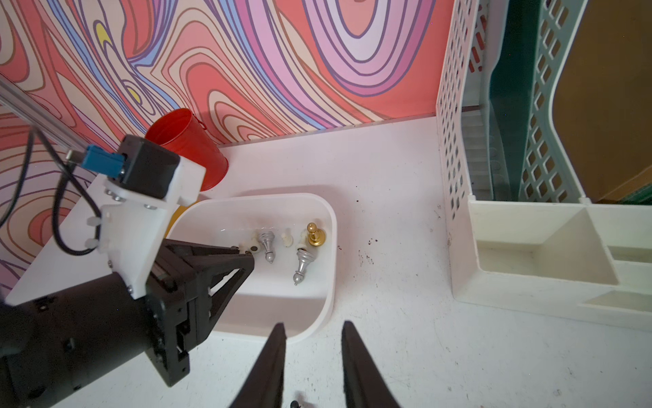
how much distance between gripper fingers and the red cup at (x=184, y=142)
The red cup at (x=184, y=142) is 15.6 inches away.
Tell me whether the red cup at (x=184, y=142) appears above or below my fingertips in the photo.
In the photo, the red cup at (x=184, y=142) is above the fingertips.
